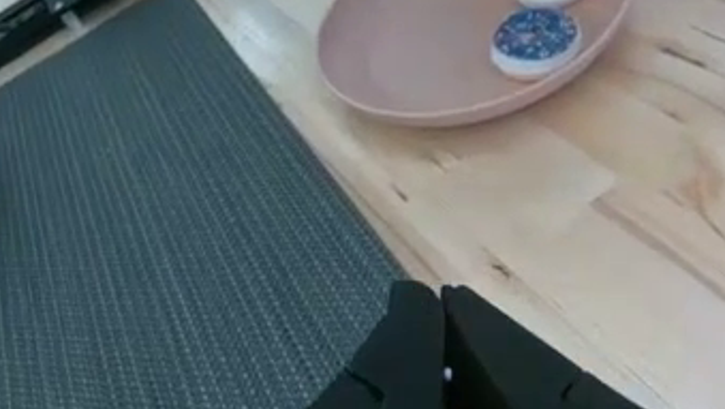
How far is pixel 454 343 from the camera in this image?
0.087m

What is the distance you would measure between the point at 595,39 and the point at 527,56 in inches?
1.47

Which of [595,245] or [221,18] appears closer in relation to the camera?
[595,245]

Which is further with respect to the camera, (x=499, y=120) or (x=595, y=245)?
(x=499, y=120)

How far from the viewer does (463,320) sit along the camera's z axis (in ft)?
0.299

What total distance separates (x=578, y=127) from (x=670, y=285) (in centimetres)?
10.4

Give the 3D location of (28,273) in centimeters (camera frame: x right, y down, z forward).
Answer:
(-21.1, 4.3, 44.2)

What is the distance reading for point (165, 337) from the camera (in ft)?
1.199

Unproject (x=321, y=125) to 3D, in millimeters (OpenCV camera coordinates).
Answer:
(-25, -49, 432)

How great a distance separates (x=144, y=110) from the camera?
518 millimetres

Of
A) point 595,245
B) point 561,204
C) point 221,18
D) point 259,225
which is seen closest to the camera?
point 595,245

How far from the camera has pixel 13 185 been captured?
516 mm

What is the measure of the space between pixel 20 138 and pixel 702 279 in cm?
50.6

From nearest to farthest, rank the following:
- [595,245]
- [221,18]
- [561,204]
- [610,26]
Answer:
1. [595,245]
2. [561,204]
3. [610,26]
4. [221,18]

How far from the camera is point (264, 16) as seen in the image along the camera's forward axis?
54.3 centimetres

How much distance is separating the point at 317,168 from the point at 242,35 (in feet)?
0.602

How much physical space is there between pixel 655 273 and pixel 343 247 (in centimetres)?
15.2

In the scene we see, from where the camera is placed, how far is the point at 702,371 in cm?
25.9

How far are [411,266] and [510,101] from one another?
0.321 feet

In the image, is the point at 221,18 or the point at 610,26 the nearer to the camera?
the point at 610,26

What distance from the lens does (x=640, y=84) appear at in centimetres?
36.0

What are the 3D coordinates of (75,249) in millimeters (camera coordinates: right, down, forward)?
(-181, 28, 441)

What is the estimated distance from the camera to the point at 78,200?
1.558 ft
